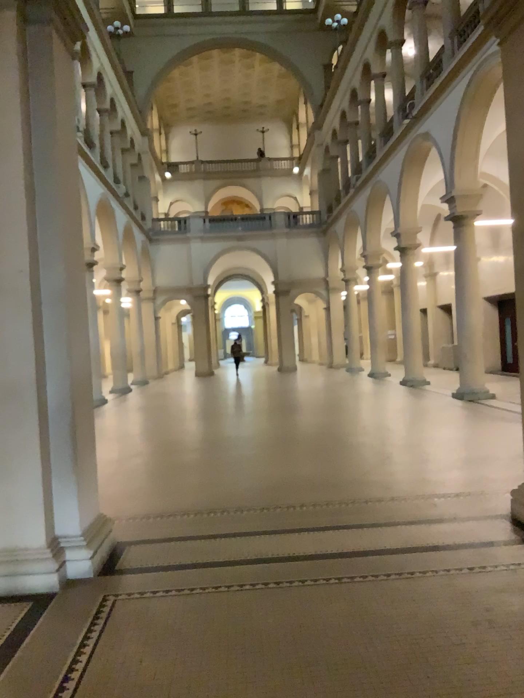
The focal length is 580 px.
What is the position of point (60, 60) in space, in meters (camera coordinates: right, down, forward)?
(-1.46, -2.05, 4.25)

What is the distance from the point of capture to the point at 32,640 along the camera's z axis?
3.15 metres

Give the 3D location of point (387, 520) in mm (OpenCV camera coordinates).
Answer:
(1061, 1503, 4895)

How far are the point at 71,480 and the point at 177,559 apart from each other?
96cm

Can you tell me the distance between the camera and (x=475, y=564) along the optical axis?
3.90 m

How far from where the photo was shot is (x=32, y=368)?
158 inches

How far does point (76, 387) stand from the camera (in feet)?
13.9

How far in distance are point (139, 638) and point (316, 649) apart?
37.6 inches

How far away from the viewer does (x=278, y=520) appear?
4.99 meters

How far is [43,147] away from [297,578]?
3388mm

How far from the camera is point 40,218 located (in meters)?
4.05

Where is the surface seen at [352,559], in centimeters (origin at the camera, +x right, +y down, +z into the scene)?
(64, 152, 408)

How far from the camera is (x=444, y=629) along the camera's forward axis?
10.1 ft

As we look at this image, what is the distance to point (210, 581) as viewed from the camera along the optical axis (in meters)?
3.82

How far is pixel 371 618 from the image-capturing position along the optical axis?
321 centimetres

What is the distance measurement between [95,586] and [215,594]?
2.72ft
